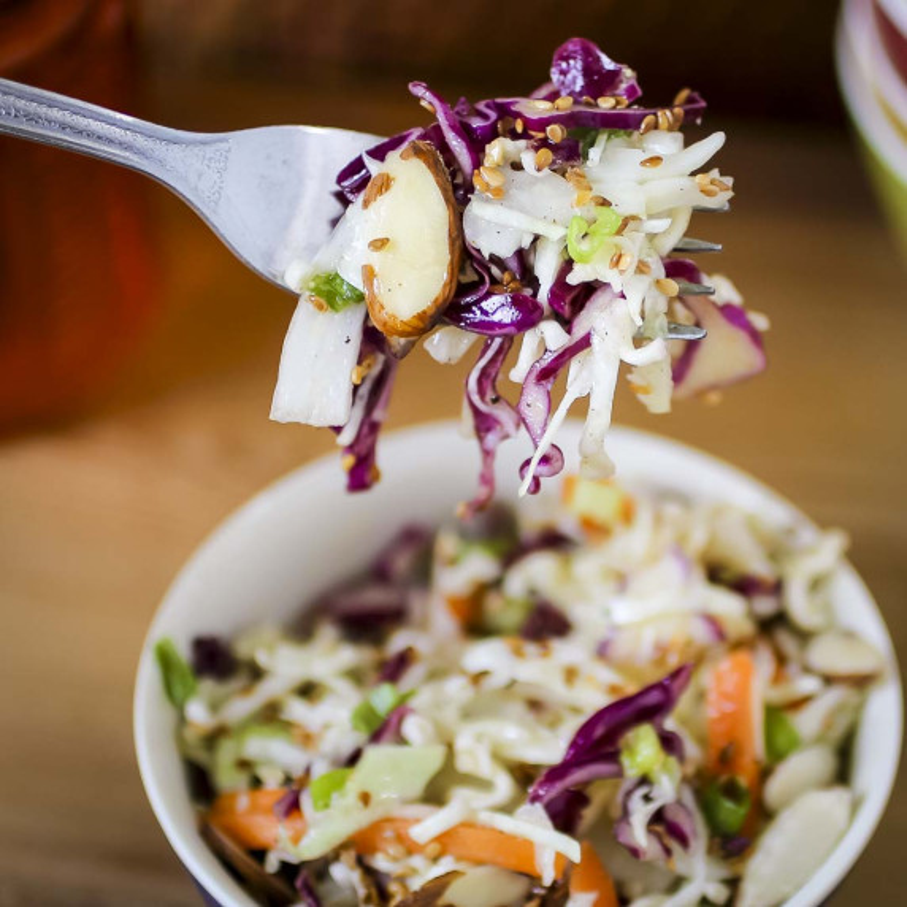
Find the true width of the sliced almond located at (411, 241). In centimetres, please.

1.2cm

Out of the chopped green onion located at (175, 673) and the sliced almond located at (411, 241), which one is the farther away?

The chopped green onion

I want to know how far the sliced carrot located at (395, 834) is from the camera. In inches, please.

10.1in

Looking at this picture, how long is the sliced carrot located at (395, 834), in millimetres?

56mm

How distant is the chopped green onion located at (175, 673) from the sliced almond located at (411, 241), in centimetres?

7.8cm

